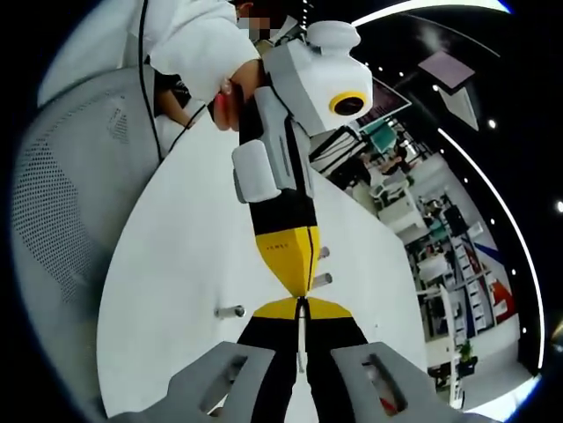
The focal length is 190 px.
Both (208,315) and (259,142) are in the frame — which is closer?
(259,142)

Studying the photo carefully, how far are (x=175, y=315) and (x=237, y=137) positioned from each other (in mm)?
401

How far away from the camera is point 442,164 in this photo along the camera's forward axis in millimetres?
4327

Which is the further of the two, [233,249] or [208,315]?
[233,249]

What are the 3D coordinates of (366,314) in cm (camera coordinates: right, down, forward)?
(19.1, 26.2, 41.5)

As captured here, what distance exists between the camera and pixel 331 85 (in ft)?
0.300

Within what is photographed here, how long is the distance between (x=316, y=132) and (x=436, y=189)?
20.278 ft

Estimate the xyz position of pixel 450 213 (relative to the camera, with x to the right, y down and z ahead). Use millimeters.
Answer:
(3322, -25, 2908)

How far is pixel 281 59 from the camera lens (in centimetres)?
8.5

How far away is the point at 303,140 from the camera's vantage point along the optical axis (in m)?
0.149

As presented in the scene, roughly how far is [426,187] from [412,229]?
2372mm

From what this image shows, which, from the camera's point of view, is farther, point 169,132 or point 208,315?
point 169,132

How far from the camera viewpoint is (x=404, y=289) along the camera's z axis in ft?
2.260

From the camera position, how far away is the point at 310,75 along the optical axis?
0.084 metres

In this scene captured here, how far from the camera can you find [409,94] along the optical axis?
1.369m

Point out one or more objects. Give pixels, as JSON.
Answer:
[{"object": "cotter pin", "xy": [299, 345]}]

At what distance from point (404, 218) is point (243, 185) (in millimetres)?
3593

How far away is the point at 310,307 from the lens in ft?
0.308
